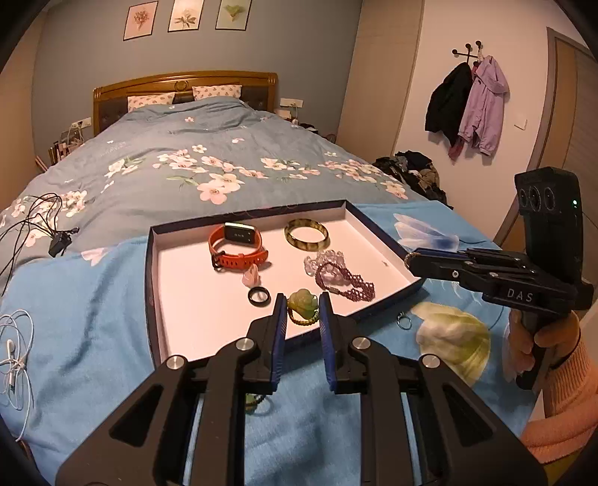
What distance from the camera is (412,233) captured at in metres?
0.38

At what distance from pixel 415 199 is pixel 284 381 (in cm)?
77.6

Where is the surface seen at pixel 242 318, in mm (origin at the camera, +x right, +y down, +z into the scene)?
(-56, 73, 205)

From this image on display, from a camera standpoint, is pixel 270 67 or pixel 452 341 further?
pixel 270 67

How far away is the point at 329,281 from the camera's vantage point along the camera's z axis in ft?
0.86

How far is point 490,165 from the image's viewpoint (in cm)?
110.6

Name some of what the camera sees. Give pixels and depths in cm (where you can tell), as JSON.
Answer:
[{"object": "green carved-flower beaded bracelet", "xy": [304, 306]}, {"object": "floral duvet", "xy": [209, 149], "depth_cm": 80.7}, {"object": "headboard", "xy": [185, 84], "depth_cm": 149.2}, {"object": "tray", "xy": [153, 261], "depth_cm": 22.0}]

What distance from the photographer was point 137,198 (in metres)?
0.42

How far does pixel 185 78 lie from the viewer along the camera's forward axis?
1.47 metres

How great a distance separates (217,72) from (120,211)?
1.92 m

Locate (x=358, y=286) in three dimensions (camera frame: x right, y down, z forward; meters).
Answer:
(0.067, 0.053, 0.260)

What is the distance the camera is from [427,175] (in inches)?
59.14

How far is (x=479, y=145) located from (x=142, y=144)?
75.86 inches

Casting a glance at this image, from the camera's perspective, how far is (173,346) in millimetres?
165

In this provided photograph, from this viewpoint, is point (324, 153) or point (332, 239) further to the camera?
point (324, 153)

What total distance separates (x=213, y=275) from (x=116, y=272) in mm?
127

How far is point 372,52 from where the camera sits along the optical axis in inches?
67.30

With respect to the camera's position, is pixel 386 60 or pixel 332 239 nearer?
pixel 332 239
